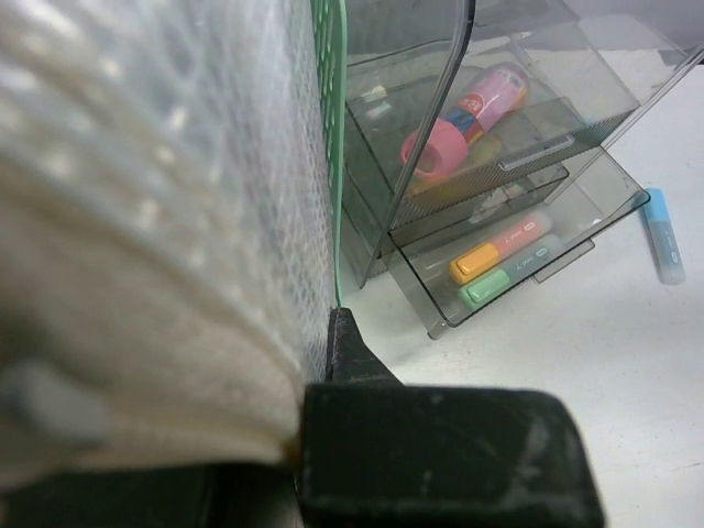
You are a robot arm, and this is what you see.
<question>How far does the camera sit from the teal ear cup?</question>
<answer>teal ear cup not visible</answer>
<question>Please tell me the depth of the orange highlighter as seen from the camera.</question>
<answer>14.9 inches</answer>
